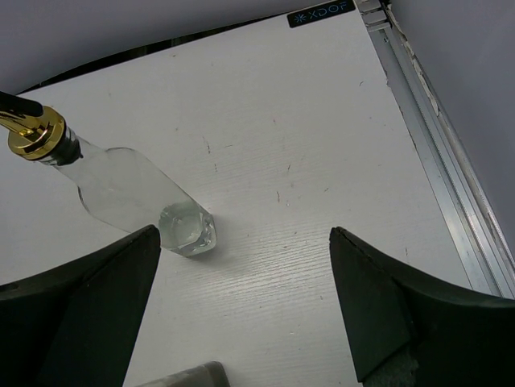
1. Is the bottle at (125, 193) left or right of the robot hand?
left
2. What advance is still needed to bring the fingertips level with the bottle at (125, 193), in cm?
8.2
